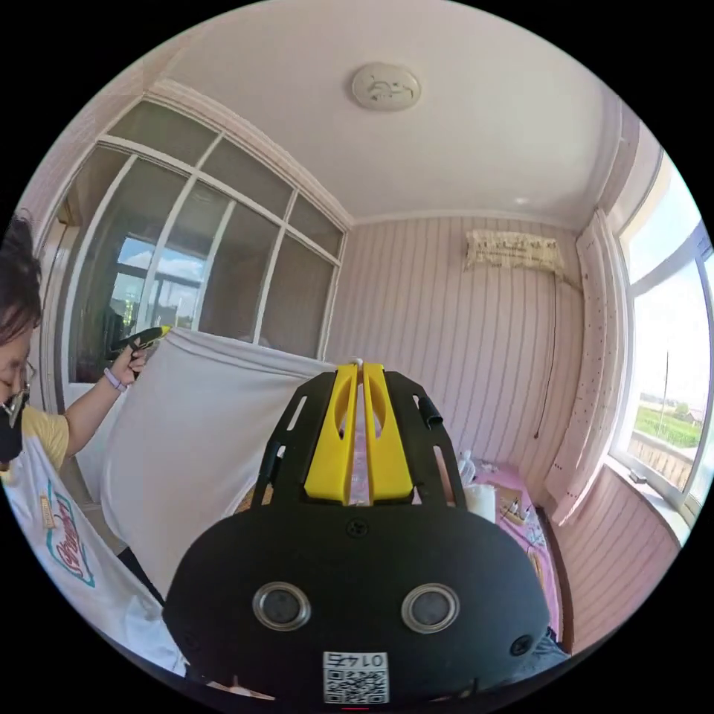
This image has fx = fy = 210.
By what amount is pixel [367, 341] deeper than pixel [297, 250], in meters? 0.38
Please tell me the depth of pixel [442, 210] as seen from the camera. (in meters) 1.80
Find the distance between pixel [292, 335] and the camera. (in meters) 2.13
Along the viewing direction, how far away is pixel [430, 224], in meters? 1.92
